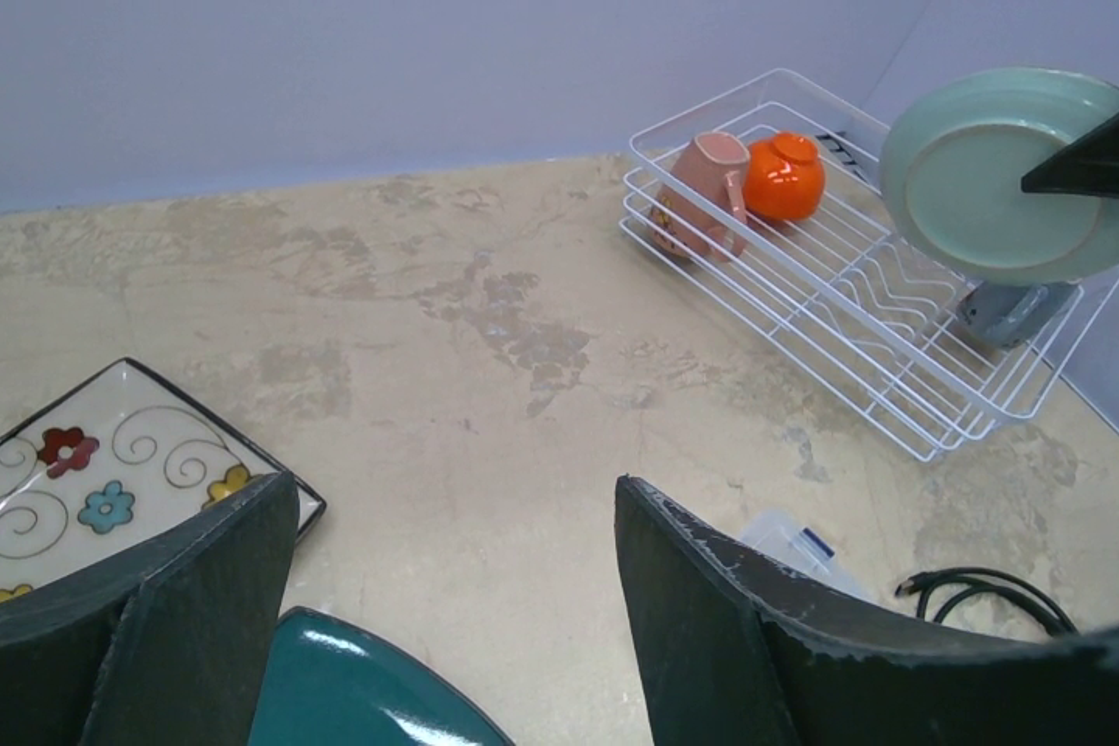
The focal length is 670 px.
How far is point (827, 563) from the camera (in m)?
0.477
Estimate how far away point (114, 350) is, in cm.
54.9
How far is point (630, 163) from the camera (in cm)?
81.6
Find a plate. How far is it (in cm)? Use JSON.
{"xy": [984, 128], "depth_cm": 50.1}
